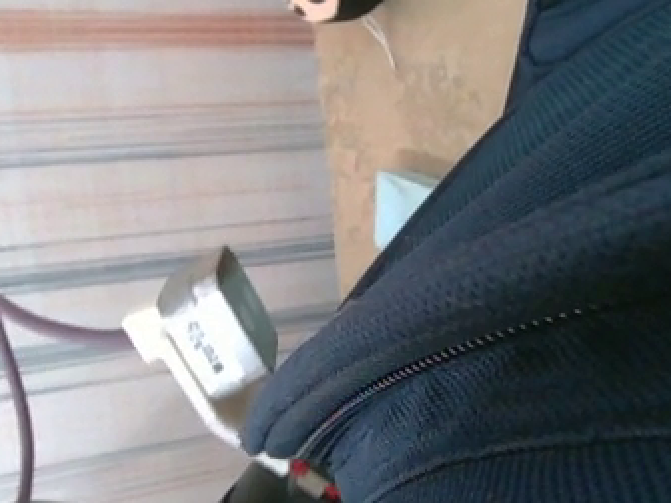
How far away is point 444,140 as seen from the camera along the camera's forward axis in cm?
58.4

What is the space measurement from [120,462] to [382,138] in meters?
0.404

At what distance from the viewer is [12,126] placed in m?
0.724

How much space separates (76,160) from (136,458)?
29.4 cm

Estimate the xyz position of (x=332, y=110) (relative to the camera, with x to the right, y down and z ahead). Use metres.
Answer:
(-0.003, -0.130, 0.753)

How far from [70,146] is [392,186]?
0.324m

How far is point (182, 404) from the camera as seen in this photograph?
2.582 feet

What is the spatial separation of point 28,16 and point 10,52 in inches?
1.45

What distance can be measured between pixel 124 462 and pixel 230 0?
1.542ft

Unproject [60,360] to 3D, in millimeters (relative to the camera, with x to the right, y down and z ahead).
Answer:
(-260, 104, 739)

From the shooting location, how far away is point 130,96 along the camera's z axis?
2.517 ft

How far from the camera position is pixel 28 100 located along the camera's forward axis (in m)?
0.730

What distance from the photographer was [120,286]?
0.762m

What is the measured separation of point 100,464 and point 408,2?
50.7 cm

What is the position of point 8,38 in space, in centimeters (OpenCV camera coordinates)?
(-29.3, -18.9, 72.3)

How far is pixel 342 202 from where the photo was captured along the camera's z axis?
75.7cm

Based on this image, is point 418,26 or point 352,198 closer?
point 418,26

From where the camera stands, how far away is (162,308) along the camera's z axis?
263mm

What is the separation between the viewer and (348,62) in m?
0.711
